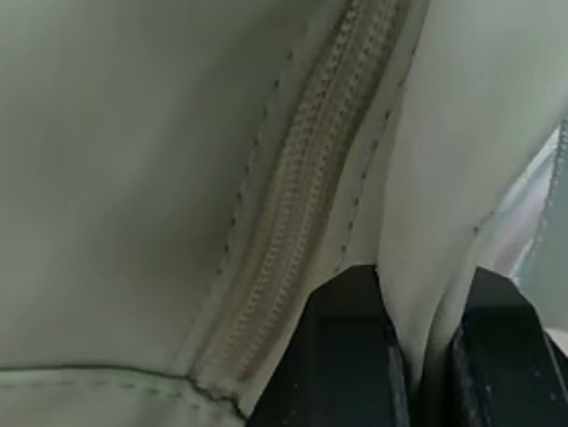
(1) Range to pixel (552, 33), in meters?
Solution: 0.071 meters, roughly.
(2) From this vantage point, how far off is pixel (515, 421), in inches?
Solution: 2.5 inches.
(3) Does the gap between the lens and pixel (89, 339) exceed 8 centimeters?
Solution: Yep.
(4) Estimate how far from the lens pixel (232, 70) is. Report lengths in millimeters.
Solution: I'd say 92 millimeters.
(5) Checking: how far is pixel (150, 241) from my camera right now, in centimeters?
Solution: It's roughly 10.1 centimeters from the lens.
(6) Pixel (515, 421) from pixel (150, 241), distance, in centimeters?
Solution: I get 5.4 centimeters.
